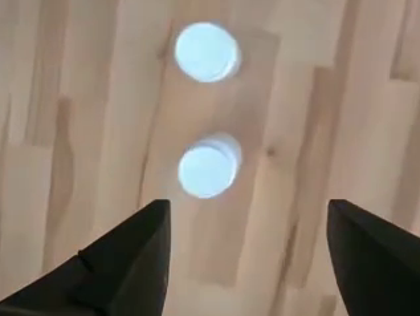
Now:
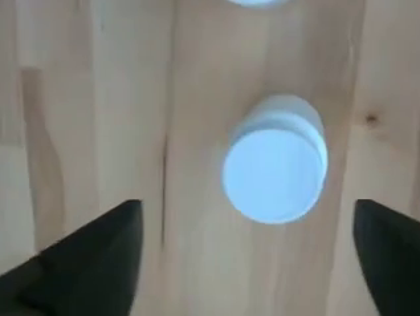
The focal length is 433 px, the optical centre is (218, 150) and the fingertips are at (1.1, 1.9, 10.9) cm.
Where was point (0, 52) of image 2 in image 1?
[47, 87]
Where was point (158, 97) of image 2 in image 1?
[145, 125]
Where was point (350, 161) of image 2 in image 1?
[258, 177]
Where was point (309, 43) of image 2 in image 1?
[238, 104]
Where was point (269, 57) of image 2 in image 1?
[215, 111]
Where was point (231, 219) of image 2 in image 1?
[183, 206]
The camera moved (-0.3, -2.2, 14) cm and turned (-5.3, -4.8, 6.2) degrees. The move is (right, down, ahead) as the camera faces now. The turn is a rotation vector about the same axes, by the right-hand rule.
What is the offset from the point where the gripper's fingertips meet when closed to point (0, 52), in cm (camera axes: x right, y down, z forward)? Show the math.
Match in image 1: (47, 87)
Lens distortion: small
With the camera's turn undone = (47, 87) rotated by (5.3, 4.8, -6.2) degrees = (78, 65)
Shift in x = 78 - 0 = 78 px
Pixels from centre = 78 - 218 = -140 px
Depth = (focal length * move right - pixels from centre * move ahead) / shift = (433 * (-0.3) - (-140) * 14) / 78 = (-129.9 - (-1960)) / 78 = 1830.1 / 78 = 23.5 cm
Right of the camera = (x - centre x) * depth / focal length = (0 - 218) * 23.5 / 433 = -11.8 cm
Down from the camera = (y - centre y) * depth / focal length = (52 - 150) * 23.5 / 433 = -5.3 cm
Offset = (right, down, depth) - fingertips = (-11.8, -5.3, 23.5) - (1.1, 1.9, 10.9) = (-12.9, -7.2, 12.6) cm
Would the fingertips close on that exact spot? no
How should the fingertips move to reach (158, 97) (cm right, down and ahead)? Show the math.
Match in image 1: (145, 125)
Lens distortion: small
With the camera's turn undone = (145, 125) rotated by (5.3, 4.8, -6.2) degrees = (177, 91)
Shift in x = 177 - 158 = 19 px
Pixels from centre = 177 - 218 = -41 px
Depth = (focal length * move right - pixels from centre * move ahead) / shift = (433 * (-0.3) - (-41) * 14) / 19 = (-129.9 - (-574)) / 19 = 444.1 / 19 = 23.4 cm
Right of the camera = (x - centre x) * depth / focal length = (158 - 218) * 23.4 / 433 = -3.2 cm
Down from the camera = (y - centre y) * depth / focal length = (97 - 150) * 23.4 / 433 = -2.9 cm
Offset = (right, down, depth) - fingertips = (-3.2, -2.9, 23.4) - (1.1, 1.9, 10.9) = (-4.3, -4.8, 12.5) cm
Would the fingertips close on that exact spot? no
